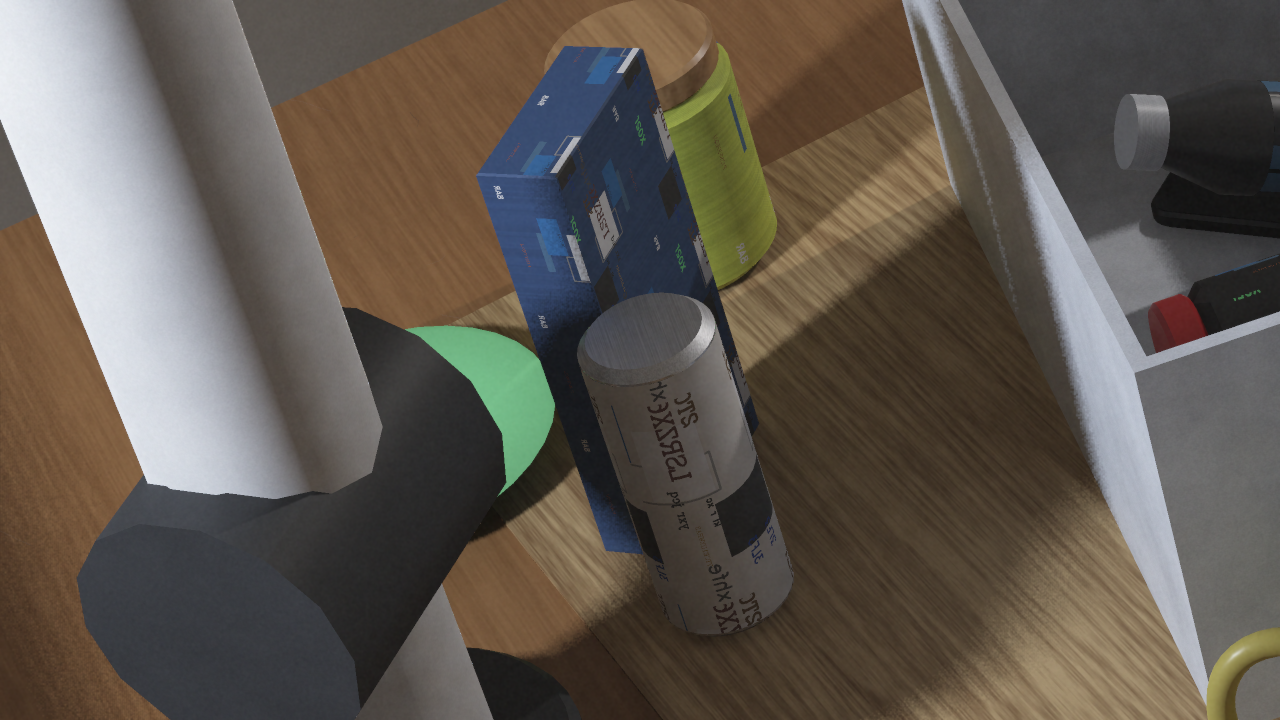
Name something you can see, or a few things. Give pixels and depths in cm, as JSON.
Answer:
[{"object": "bottle", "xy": [1206, 136], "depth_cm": 167.2}]

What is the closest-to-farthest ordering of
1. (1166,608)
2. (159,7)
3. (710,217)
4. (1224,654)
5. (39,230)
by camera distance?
(159,7), (1224,654), (1166,608), (710,217), (39,230)

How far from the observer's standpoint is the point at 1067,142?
5.990 ft

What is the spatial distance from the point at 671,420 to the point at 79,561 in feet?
1.095

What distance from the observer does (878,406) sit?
1.726 m

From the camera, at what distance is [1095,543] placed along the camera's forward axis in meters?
1.626

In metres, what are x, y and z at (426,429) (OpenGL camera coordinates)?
(-0.075, -0.024, -1.486)

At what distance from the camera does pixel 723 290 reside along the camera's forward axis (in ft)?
5.958

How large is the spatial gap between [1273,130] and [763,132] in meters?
0.303

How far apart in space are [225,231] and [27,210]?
2355 millimetres

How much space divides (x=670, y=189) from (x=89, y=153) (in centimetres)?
35.2

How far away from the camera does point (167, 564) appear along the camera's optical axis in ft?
4.749

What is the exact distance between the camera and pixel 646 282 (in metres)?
1.640

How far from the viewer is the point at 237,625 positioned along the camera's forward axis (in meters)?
1.454

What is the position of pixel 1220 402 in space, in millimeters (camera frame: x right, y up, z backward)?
(196, -14, -1441)

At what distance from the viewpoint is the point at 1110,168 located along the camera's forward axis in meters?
1.808

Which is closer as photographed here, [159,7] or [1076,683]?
[159,7]

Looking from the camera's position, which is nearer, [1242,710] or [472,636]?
[1242,710]
